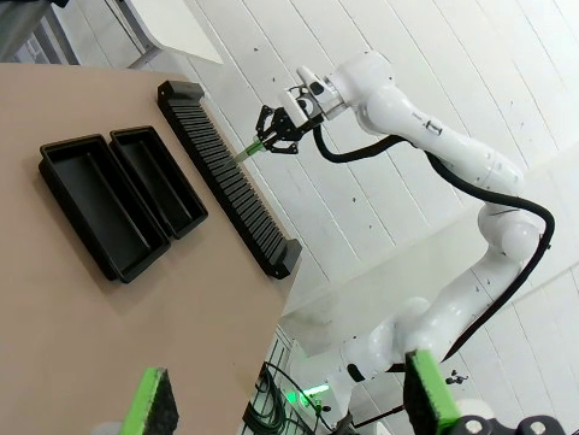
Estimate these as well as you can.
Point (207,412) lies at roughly 50.5 centimeters from the camera.
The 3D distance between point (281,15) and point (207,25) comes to 36.8 centimeters.
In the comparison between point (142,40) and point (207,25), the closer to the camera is point (142,40).
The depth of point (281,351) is 106.8 centimeters.
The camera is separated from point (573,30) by 161.5 centimeters.
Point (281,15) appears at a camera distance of 190.6 centimeters.
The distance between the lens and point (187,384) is 50.0 centimeters.
